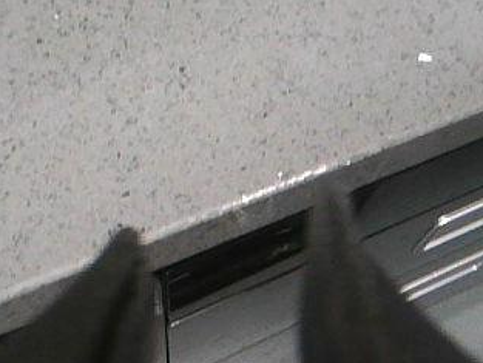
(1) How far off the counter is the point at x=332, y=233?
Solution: ~6.7 inches
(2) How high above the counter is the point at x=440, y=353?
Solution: ~7.5 inches
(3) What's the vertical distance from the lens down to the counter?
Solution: ~10.7 inches
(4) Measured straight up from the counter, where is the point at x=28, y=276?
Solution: ~0.0 inches
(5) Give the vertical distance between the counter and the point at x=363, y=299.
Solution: ~7.2 inches
